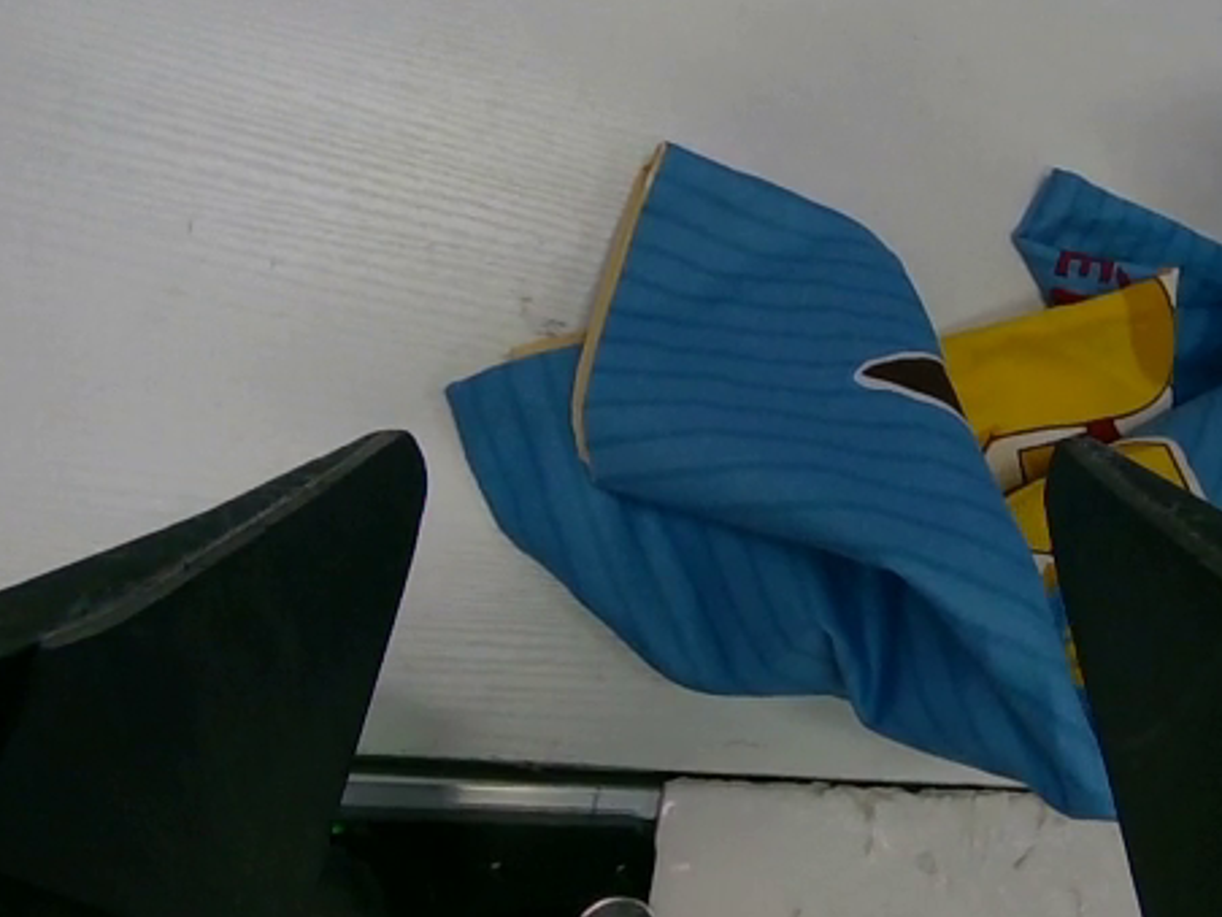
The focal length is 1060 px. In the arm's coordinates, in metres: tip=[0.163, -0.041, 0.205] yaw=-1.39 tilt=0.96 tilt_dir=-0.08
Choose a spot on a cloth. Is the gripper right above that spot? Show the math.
Cloth: at (785, 426)
Going straight down, the gripper lands at: (548, 406)
Offset right in the image ≈ 0.060 m
Offset up in the image ≈ -0.004 m
Image right, in the arm's axes = (cos(yaw), sin(yaw)) = (cos(-1.39), sin(-1.39)) = (0.180, -0.984)
Image up, in the arm's axes = (-sin(yaw), cos(yaw)) = (0.984, 0.180)
Move = offset right * image right + offset up * image up = 0.060 * (0.180, -0.984) + (-0.004) * (0.984, 0.180) = (0.007, -0.060) m
Goal = tip + move = (0.163, -0.041) + (0.007, -0.060) = (0.170, -0.101) m
Length of the move = sqrt(0.007^2 + (-0.060)^2) = 0.060 m
Lined up (within 0.02 m)? 0.060 >= 0.02, so no
